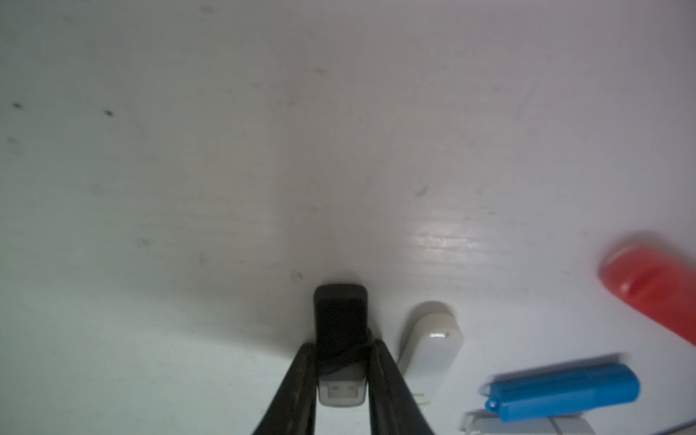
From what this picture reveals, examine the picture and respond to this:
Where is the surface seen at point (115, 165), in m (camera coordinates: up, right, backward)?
(0.012, -0.059, -0.062)

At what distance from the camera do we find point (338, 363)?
0.283ft

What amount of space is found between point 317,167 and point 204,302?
2.41 inches

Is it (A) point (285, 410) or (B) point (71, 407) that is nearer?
(A) point (285, 410)

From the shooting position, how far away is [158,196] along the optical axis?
6.6 centimetres

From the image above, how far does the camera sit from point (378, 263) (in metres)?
0.08

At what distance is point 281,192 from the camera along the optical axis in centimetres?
6.6

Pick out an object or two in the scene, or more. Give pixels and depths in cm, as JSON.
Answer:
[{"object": "black flash drive", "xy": [340, 316], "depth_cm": 7.9}, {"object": "table", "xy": [187, 150], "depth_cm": 6.1}]

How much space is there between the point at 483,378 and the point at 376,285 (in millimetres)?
68

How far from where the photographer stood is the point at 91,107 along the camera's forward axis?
56mm

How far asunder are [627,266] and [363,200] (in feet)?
0.26

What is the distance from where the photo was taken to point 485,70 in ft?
0.17

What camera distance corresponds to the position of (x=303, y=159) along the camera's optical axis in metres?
0.06

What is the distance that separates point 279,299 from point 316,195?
39 millimetres

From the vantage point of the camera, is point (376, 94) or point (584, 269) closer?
point (376, 94)

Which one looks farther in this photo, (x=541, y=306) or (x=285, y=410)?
(x=541, y=306)

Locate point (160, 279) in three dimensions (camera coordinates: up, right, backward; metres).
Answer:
(-0.020, -0.060, -0.079)

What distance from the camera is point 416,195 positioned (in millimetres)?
66
